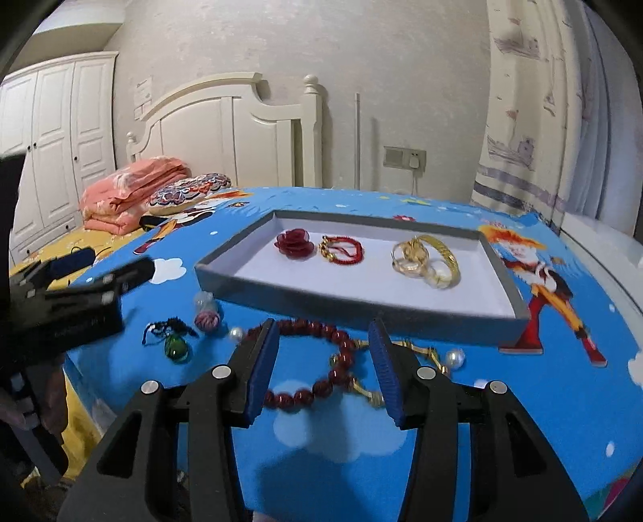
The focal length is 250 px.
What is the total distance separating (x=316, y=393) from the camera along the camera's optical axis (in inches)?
5.13

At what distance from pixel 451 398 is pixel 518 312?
0.503ft

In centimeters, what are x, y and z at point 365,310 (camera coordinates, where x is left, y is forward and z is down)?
(-2.9, 17.1, 3.1)

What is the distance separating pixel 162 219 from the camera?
76.5 centimetres

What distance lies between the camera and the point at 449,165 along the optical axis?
0.855 meters

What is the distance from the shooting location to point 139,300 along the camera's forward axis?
21.7 centimetres

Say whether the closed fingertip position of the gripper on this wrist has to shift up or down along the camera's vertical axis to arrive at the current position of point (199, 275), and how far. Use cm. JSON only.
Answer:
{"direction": "up", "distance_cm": 2.7}

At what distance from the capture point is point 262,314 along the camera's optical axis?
0.674 ft

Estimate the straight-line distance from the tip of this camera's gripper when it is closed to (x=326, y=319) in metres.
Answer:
0.060

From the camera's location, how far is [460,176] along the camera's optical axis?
0.857 m

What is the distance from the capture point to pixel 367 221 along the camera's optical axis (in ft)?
1.039

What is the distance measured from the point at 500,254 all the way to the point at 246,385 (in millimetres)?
357

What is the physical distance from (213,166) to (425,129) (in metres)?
1.050

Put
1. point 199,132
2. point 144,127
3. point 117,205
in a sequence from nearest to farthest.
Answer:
point 117,205 → point 199,132 → point 144,127

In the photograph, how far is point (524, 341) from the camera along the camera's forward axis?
0.155 m

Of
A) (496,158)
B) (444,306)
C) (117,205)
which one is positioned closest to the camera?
(444,306)

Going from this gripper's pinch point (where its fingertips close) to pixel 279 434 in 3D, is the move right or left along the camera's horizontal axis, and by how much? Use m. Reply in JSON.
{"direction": "left", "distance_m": 0.026}

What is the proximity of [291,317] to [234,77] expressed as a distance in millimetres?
1188

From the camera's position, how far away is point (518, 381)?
0.407ft

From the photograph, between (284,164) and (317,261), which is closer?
(317,261)

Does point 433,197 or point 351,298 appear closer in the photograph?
point 351,298

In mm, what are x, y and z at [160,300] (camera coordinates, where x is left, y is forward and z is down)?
(170, 218, 37)

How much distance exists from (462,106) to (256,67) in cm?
93.8

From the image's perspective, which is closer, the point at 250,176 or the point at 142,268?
the point at 142,268

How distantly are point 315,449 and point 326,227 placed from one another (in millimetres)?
274

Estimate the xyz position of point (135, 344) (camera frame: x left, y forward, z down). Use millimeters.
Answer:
(164, 163, 69)

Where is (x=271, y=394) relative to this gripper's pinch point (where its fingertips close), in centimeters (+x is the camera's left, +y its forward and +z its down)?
(3.2, 0.1, 3.9)
